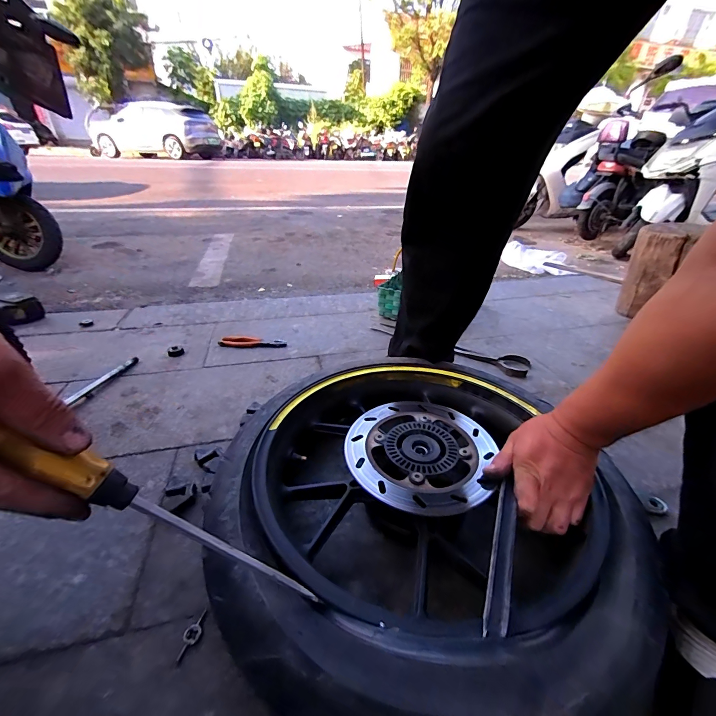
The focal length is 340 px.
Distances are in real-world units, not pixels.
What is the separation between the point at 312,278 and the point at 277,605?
1.885 m

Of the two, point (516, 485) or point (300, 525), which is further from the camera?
point (300, 525)

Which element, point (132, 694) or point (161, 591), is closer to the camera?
point (132, 694)

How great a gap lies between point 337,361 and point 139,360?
1.793 feet

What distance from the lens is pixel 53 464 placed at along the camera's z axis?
21.6cm

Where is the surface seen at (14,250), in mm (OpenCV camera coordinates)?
(-2035, -637, 2087)

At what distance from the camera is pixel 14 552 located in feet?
1.567

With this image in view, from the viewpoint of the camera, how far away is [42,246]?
201.2 centimetres

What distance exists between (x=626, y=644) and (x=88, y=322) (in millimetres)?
1500

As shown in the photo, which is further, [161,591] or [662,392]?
[161,591]

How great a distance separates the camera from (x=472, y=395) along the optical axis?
0.634 m

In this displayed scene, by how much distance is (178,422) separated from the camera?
0.721 meters

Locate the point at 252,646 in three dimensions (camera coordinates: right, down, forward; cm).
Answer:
(-9.1, 25.1, 29.1)

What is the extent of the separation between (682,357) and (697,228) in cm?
120.2

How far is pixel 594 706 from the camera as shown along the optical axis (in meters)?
0.240

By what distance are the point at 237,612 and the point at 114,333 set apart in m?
1.101

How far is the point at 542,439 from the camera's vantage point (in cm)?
41.2

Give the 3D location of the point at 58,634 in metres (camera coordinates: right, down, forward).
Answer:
(-0.344, 0.320, 0.395)

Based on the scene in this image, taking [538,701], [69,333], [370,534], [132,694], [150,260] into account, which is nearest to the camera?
[538,701]

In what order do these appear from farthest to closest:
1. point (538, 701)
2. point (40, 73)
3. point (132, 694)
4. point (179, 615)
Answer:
point (40, 73)
point (179, 615)
point (132, 694)
point (538, 701)

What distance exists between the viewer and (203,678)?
1.169ft

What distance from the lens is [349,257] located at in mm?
2311

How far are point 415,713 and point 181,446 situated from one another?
0.571m
